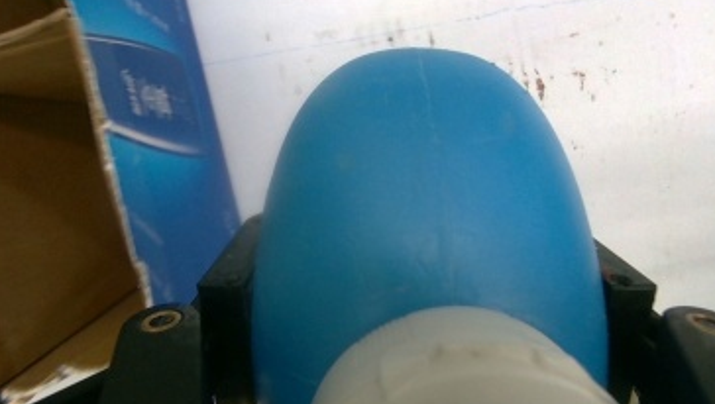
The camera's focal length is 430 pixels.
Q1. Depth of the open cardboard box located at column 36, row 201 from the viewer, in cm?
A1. Maybe 25.9cm.

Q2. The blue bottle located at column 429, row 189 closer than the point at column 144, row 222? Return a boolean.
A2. True

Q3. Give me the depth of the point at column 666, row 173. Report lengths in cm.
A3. The depth is 34.9cm.

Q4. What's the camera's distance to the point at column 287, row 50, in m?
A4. Roughly 0.334m from the viewpoint.

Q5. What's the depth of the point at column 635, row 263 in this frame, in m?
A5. I'd say 0.359m.

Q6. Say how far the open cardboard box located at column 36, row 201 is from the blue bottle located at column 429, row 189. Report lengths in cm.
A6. About 27.8cm, straight-line.

